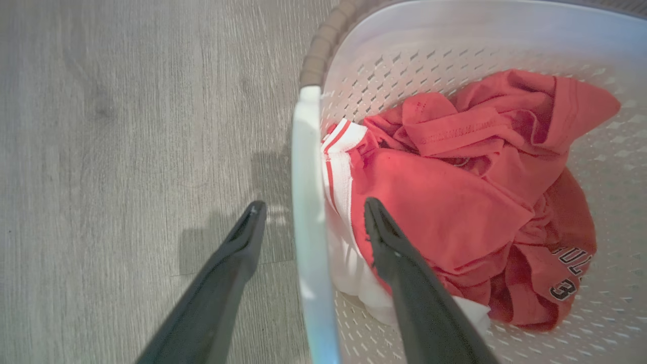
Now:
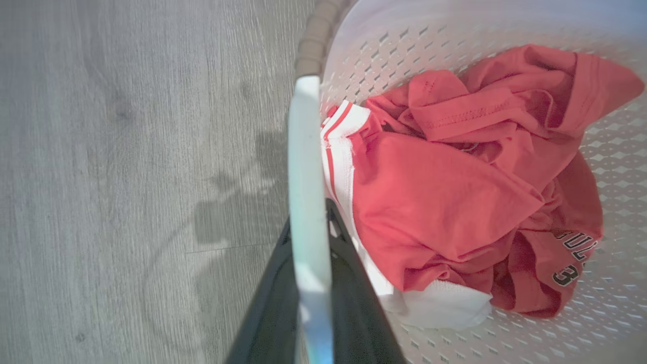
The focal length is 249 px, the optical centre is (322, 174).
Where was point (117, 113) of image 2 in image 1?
[96, 110]
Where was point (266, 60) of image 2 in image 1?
[268, 52]
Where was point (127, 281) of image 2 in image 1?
[99, 311]
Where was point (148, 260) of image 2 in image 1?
[125, 284]
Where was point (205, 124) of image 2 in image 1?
[198, 122]
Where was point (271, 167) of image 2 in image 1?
[275, 172]
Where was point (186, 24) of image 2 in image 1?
[179, 13]
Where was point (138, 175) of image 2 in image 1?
[117, 181]
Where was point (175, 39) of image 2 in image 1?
[167, 29]
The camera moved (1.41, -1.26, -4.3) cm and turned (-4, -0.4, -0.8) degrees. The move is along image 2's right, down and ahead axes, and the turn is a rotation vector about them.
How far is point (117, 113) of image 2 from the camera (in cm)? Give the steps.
In image 1: (96, 110)
Lens distortion: too large to triangulate
Estimated depth ≈ 27.4 cm
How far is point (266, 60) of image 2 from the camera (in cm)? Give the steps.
In image 1: (268, 52)
Lens distortion: small
With the camera's turn undone = (268, 52) rotated by (4, 0.4, 0.8) degrees = (270, 29)
Disparity in y = 29 − 60 = -31 px
Pixels from centre = 29 − 174 = -145 px
Depth = (focal length × move down − pixels from centre × move ahead) ÷ disparity = (249 × (-1.26) − (-145) × (-4.3)) ÷ (-31) = (-313.74 − 623.5) ÷ (-31) = -937.24 ÷ (-31) = 30.2 cm
